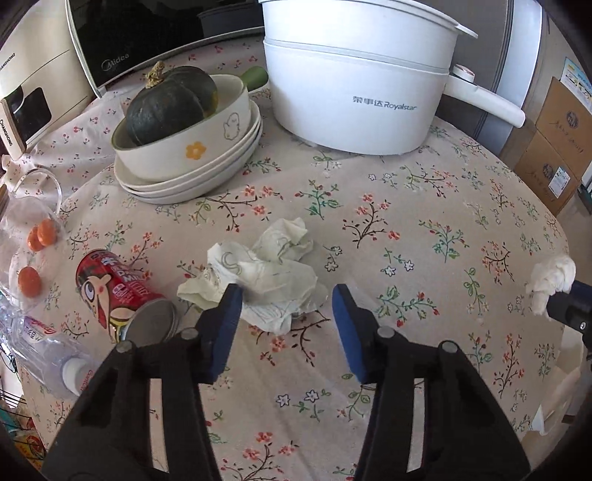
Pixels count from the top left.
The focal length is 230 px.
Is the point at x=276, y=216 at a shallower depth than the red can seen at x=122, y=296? No
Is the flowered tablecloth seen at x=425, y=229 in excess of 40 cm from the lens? No
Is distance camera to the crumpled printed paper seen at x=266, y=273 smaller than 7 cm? No
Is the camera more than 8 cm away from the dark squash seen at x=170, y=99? Yes
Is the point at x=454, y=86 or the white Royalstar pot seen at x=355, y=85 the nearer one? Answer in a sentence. Of the point at x=454, y=86 and the white Royalstar pot seen at x=355, y=85, nearest the camera position is the white Royalstar pot seen at x=355, y=85.
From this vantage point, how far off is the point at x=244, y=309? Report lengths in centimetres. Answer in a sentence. In camera coordinates, the point at x=244, y=309 has a depth of 12.5 cm.
